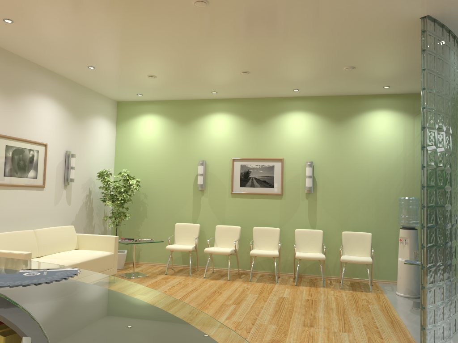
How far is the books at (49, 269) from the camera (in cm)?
153.5
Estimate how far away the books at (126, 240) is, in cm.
687.8
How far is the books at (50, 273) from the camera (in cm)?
149.9
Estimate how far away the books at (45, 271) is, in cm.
151.7
